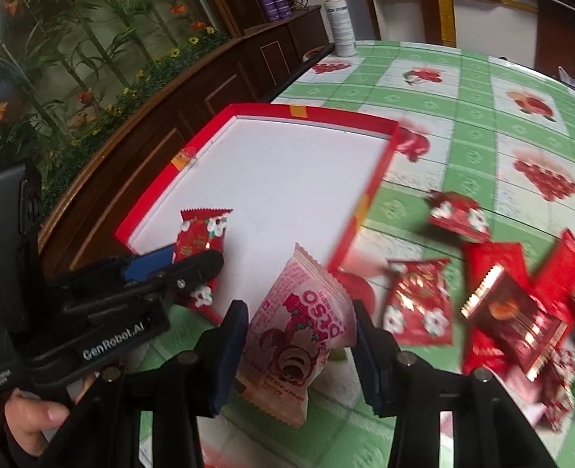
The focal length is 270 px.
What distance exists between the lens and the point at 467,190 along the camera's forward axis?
8.57 inches

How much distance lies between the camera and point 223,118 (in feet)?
1.232

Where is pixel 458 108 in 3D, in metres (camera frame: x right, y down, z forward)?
(0.237, -0.177, 0.286)

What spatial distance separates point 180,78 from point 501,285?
1.152 m

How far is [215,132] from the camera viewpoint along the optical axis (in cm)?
37.2

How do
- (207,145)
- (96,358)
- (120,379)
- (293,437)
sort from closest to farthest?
(120,379)
(96,358)
(293,437)
(207,145)

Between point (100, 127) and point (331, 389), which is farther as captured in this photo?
point (100, 127)

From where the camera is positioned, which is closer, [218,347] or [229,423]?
[218,347]

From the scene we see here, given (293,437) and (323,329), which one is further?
(293,437)

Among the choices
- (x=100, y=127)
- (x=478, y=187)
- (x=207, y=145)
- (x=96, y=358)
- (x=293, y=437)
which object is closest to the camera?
(x=96, y=358)

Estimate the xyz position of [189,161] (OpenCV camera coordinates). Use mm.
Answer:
(-139, -103, 351)

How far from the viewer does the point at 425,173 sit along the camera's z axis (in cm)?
24.5

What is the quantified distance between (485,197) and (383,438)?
9.04 inches

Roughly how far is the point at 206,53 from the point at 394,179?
3.753ft

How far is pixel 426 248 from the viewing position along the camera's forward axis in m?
0.203

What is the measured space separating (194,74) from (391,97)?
0.924 metres

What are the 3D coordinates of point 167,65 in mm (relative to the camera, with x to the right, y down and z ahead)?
(-501, -700, 867)

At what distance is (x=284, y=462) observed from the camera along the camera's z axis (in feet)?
0.471

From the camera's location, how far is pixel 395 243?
0.709 feet

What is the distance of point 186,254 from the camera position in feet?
0.591

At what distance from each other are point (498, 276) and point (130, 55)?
1222 millimetres

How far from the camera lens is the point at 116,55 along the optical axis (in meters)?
0.692

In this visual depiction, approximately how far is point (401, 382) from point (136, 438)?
82 mm
